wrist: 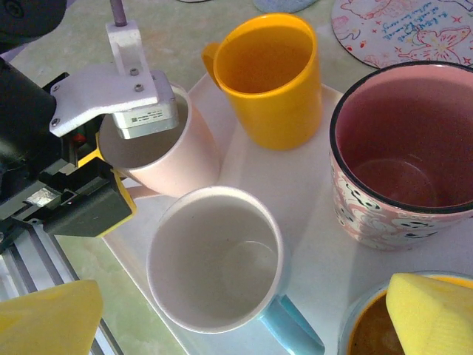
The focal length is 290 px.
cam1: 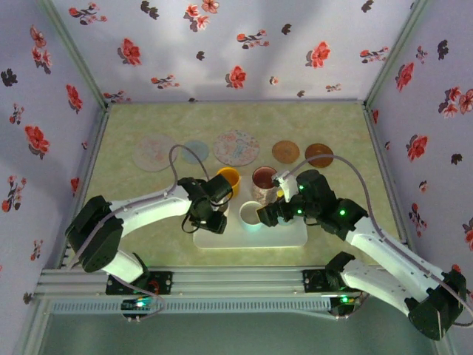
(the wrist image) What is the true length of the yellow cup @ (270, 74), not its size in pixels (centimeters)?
about 11.4 cm
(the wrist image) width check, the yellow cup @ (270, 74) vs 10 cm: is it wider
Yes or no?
no
